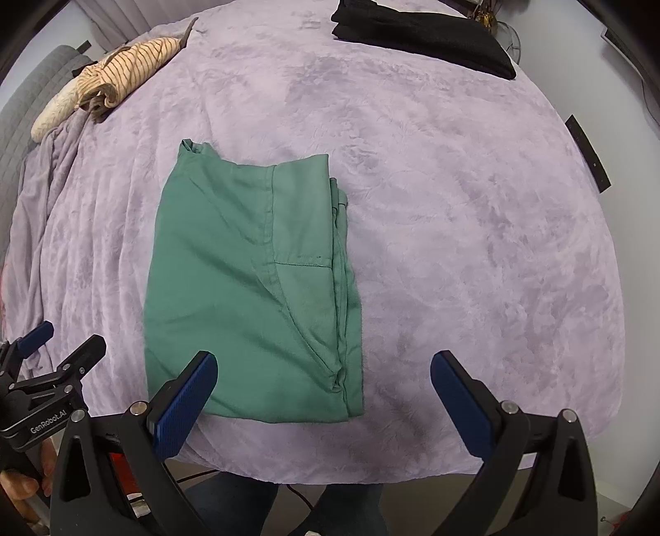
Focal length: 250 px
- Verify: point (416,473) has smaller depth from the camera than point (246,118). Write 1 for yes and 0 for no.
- 1
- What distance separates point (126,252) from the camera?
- It's about 34.3 centimeters away.
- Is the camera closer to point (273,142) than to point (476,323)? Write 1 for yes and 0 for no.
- 0
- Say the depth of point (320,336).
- 22.1 centimeters, roughly.
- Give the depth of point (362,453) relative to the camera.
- Somewhere near 24.4 centimeters.
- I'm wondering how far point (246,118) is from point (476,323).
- It's about 46.4 centimeters.
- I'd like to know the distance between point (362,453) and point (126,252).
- approx 47.3 centimeters
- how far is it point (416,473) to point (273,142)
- approx 51.0 centimeters
